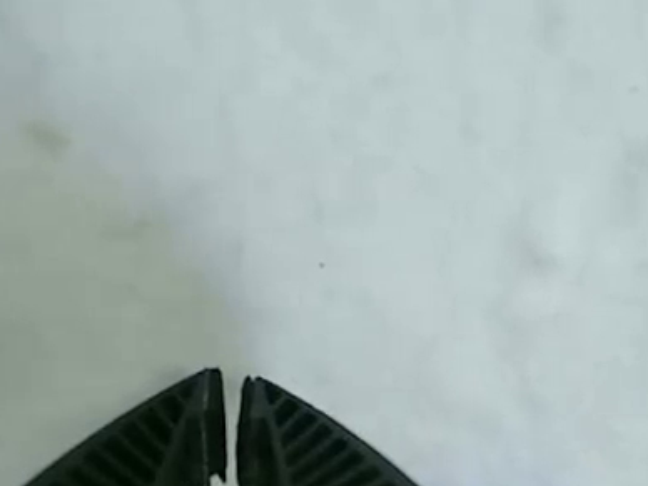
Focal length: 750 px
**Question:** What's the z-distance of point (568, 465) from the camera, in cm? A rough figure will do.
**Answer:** 13

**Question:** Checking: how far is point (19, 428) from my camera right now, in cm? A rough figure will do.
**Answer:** 13

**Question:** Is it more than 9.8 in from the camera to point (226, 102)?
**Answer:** No

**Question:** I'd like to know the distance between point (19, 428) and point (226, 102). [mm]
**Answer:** 68

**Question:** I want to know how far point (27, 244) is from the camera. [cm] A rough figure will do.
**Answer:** 12

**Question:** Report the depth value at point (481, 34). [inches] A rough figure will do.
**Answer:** 5

